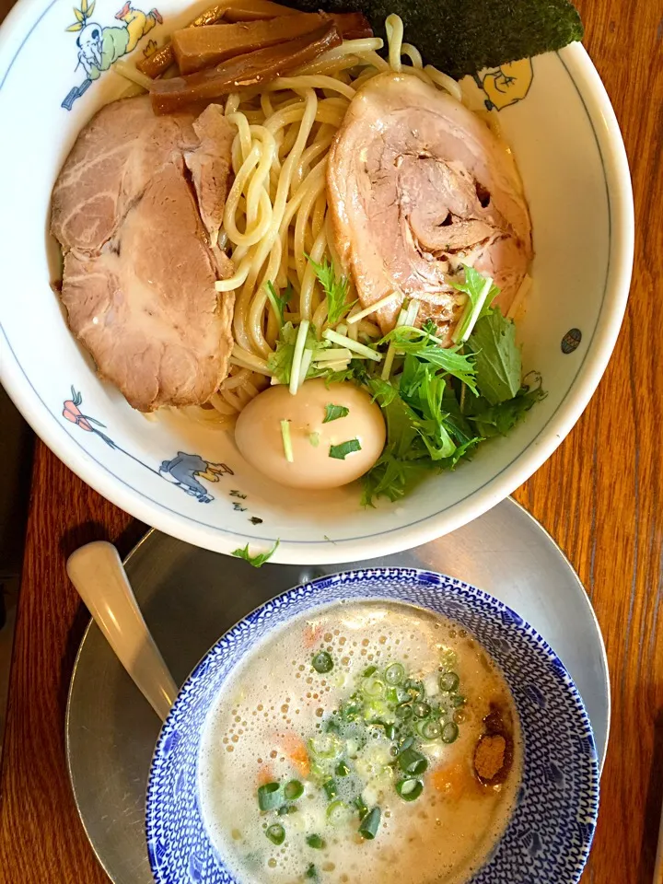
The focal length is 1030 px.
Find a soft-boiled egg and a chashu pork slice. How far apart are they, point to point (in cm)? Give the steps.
Soft-boiled egg: at (312, 434), depth ≈ 37.3 cm
Chashu pork slice: at (147, 250), depth ≈ 37.7 cm
Gap across the image ≈ 9.0 cm
Depth gap = 37.7 − 37.3 = 0.4 cm
Total distance = √(gap across the image² + depth gap²) = √(9.0² + 0.4²) = 9.0 cm
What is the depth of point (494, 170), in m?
0.39
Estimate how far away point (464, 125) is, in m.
0.39
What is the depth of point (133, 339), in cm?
38.1
